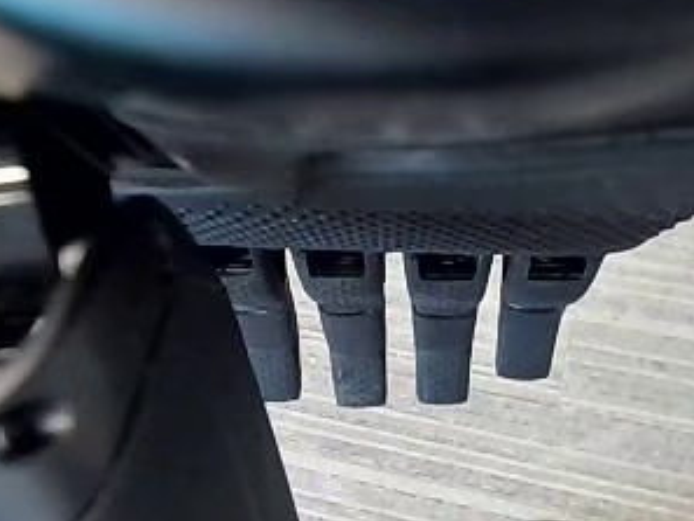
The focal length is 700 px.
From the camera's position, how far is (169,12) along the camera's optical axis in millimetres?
49

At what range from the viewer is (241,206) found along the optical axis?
73mm

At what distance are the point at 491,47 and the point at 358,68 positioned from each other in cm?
1.1

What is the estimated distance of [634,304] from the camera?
574mm

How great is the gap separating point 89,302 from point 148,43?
0.018 metres

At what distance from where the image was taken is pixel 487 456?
0.587 meters

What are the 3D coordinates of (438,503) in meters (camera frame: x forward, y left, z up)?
(0.591, -0.079, -0.212)

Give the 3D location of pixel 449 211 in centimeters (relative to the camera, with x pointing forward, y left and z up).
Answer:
(7.3, -1.1, 0.5)

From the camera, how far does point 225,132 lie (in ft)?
0.186

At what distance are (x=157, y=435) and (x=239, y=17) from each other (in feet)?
0.096

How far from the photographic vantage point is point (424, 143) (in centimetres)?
6.1

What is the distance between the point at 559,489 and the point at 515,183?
0.557 m

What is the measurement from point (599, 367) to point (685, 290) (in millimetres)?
98

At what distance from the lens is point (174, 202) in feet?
0.229

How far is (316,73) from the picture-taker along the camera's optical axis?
54 millimetres

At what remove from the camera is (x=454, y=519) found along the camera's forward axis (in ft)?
1.914

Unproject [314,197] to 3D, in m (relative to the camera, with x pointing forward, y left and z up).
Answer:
(0.067, 0.003, 0.006)

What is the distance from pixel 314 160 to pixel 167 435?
0.083 feet
